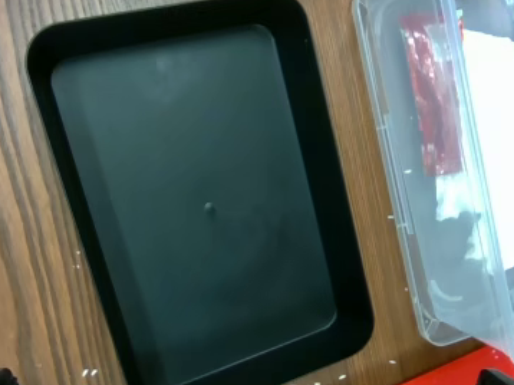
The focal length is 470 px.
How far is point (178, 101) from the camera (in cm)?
34.1
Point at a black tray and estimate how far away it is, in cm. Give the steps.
Position in the image: (177, 86)
Opposite edges: (80, 236), (336, 156)
Size in the image = sqrt((336 - 80)**2 + (236 - 156)**2) = 268 px
Real size ~ 19.6 cm
Distance = focal length * real size / size in the image = 470 * 19.6 / 268 = 34.4 cm
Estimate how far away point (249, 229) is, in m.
0.365
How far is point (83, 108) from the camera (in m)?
0.322
